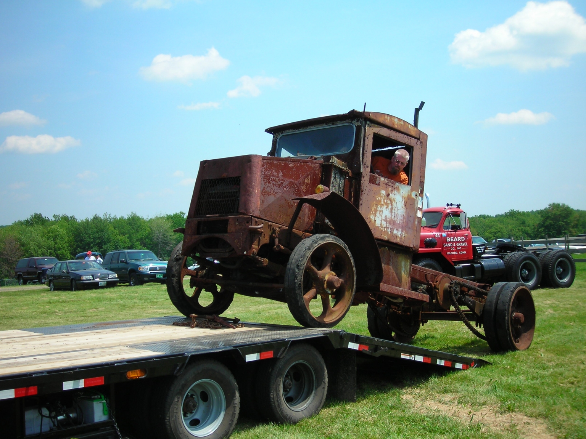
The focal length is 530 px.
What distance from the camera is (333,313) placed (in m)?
5.58

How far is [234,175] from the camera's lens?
18.3ft

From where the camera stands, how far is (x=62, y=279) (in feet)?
67.6

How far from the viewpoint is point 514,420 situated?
4689 mm

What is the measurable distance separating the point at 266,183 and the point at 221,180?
52cm

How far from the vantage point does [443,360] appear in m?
6.09

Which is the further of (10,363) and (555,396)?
(555,396)

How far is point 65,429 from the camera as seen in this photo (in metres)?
3.32

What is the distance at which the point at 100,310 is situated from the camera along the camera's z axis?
1337 cm

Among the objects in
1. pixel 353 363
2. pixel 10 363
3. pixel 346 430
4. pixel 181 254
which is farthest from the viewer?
pixel 181 254

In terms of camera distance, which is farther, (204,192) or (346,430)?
(204,192)

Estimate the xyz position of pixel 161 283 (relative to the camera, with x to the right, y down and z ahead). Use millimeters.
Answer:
(-5278, 2558, 21268)

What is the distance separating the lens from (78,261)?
21345 millimetres

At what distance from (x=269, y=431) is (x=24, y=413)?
1848mm

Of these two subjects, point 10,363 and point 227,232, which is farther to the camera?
point 227,232

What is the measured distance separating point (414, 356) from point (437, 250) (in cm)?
945

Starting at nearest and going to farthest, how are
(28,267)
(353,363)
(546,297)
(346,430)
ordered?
(346,430) < (353,363) < (546,297) < (28,267)

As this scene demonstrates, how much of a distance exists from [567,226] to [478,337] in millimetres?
61231

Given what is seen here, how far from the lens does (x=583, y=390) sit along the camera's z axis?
5.42 metres

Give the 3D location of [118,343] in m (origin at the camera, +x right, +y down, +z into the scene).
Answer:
(-1.44, 1.02, 4.38)

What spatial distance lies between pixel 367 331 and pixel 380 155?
3815 millimetres

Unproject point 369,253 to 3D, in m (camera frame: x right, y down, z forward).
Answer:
(0.86, 0.38, 6.01)

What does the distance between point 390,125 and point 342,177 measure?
3.44 feet
